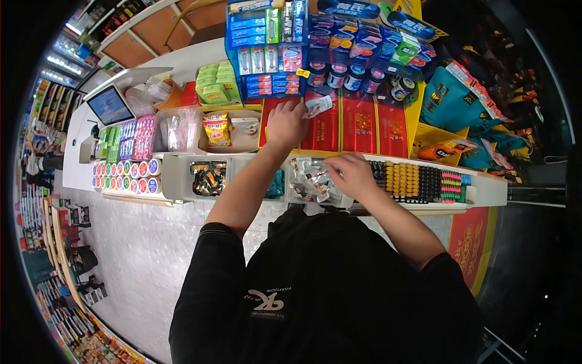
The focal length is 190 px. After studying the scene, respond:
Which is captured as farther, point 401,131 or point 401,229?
point 401,131

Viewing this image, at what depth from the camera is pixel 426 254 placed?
0.28 m

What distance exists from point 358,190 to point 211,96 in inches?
16.65

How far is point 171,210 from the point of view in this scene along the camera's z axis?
4.418 ft

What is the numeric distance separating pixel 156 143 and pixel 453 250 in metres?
2.40

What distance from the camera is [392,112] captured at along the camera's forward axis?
478 millimetres

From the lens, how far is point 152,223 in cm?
132.9

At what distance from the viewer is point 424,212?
535 millimetres

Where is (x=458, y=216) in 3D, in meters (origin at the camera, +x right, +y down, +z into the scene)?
(1.580, 0.261, 1.303)

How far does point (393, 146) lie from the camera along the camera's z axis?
1.581 ft

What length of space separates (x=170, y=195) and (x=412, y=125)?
2.659ft

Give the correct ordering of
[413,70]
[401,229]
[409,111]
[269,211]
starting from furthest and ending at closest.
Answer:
1. [269,211]
2. [409,111]
3. [413,70]
4. [401,229]

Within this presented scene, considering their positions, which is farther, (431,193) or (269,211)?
(269,211)

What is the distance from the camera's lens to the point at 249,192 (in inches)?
12.87

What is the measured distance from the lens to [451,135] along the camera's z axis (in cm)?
44.6

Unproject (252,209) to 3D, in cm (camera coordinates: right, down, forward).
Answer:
(-8.6, 3.8, 34.8)

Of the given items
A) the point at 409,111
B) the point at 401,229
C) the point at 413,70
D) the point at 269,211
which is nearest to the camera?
the point at 401,229

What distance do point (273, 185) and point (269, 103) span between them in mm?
297

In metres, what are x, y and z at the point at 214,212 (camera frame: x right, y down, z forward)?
(-0.147, 0.040, 0.305)

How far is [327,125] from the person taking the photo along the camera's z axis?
1.571 ft

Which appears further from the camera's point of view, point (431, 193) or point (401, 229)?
point (431, 193)

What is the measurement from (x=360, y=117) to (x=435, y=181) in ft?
1.03

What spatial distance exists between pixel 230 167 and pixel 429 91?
26.42 inches
